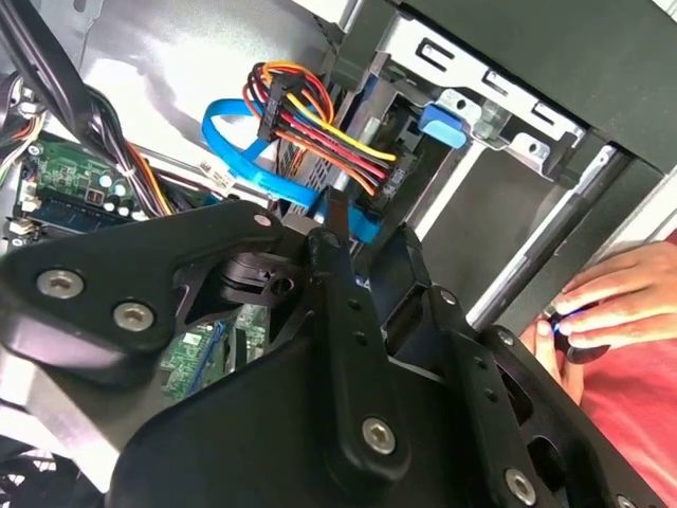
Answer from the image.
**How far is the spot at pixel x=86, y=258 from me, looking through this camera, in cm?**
7.4 cm

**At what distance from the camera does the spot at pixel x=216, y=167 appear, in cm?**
24.8 cm

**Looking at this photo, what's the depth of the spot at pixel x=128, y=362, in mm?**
65 mm

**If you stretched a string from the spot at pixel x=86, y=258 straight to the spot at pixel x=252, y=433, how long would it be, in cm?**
4.3 cm

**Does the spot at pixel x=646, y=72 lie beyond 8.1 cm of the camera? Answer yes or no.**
yes

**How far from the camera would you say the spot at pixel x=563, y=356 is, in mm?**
458 mm

